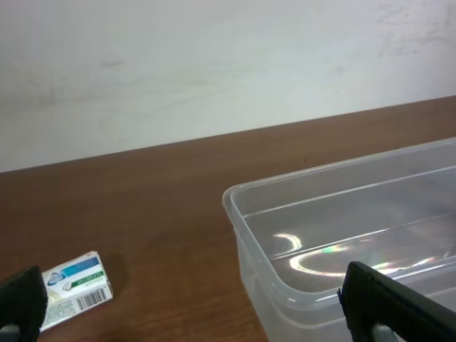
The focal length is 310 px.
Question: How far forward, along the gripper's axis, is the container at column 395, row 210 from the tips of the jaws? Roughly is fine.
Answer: 21 cm more.

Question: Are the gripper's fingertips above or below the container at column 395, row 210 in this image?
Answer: In the image, the gripper's fingertips are below the container at column 395, row 210.

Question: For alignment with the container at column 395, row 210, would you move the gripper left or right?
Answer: Right.

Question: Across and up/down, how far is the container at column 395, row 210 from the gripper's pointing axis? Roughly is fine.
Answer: Move 22 cm to the right and 11 cm down.

